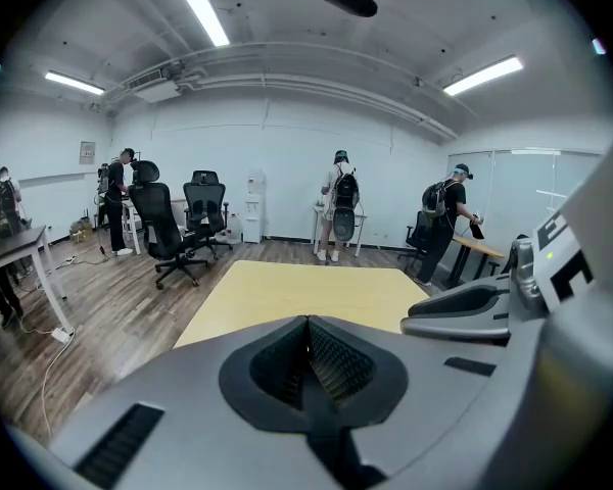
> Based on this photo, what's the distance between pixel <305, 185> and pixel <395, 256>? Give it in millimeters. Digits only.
2257
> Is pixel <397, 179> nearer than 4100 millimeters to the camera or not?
yes
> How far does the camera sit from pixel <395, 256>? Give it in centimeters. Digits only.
287.3
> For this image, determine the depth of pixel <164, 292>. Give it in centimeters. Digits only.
116.3
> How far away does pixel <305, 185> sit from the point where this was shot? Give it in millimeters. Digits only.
2698
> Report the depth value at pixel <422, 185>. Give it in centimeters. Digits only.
282.7
